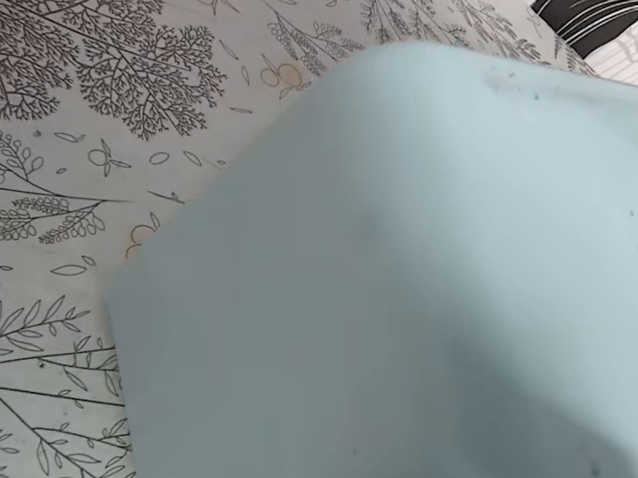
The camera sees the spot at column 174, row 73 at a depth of twenty-six centimetres.
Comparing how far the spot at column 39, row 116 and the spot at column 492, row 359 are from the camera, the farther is the spot at column 39, row 116.
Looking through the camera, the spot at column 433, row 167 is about nine centimetres away.
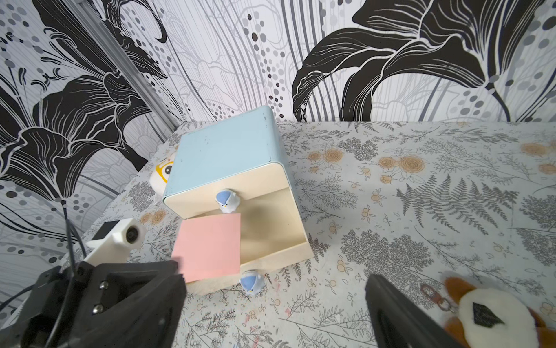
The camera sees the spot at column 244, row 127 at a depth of thirty centimetres.
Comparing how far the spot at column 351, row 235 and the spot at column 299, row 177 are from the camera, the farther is the spot at column 299, row 177.
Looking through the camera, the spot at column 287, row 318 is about twenty-eight centimetres away.
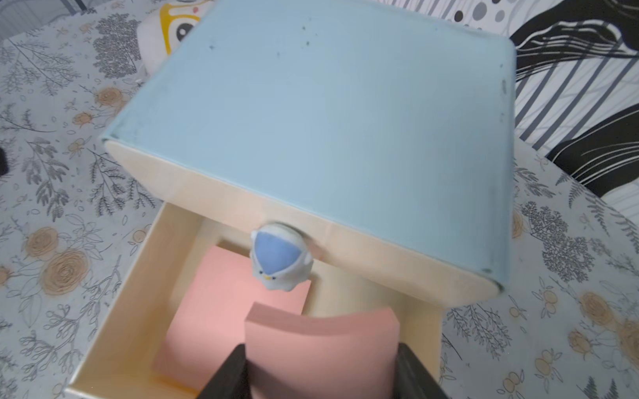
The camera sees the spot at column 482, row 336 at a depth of twenty-three centimetres.
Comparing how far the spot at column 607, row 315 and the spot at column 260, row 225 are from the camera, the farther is the spot at column 607, row 315.
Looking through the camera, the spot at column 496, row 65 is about thirteen centimetres away.
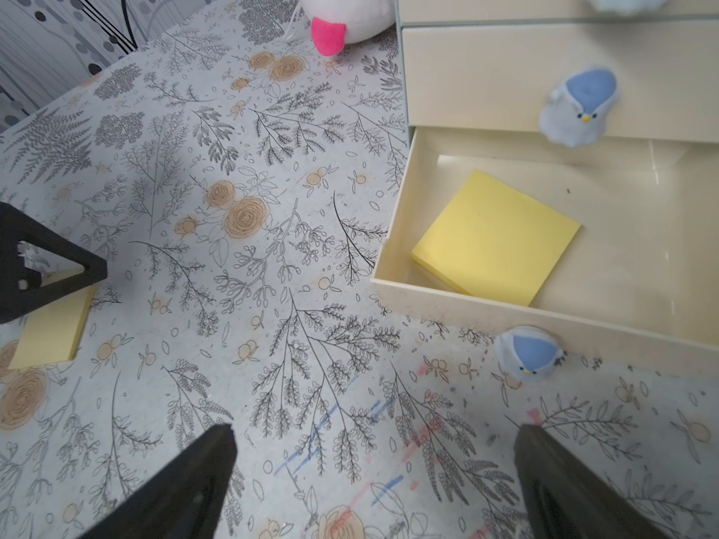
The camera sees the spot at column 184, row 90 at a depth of thirty-six centimetres.
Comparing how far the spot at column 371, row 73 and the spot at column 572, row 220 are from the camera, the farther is the spot at column 371, row 73.
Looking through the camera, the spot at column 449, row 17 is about thirteen centimetres away.
